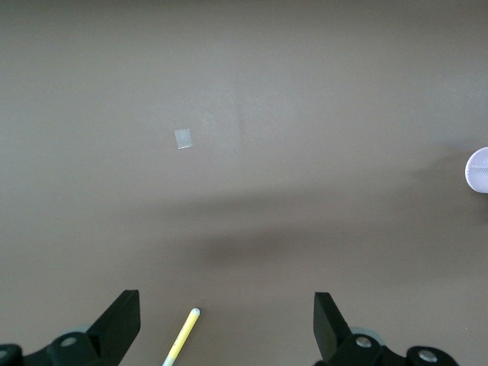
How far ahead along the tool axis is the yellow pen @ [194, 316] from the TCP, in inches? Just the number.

13.1

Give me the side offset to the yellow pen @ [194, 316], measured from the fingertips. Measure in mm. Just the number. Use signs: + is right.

-82

